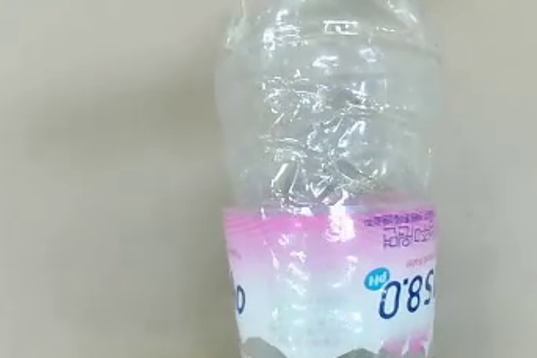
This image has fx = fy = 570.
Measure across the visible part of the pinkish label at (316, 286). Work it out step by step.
Physical span ≈ 4.3 cm
Endpoints: (235, 288), (433, 285)
Span in pixels = √((433 − 235)² + (288 − 285)²) = 198 px
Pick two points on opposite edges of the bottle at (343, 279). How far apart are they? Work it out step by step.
Physical span ≈ 4.3 cm
Endpoints: (234, 279), (434, 279)
Span in pixels = 434 − 234 = 200 px
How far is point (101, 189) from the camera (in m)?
0.160
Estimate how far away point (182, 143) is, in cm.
15.9
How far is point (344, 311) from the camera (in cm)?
11.4
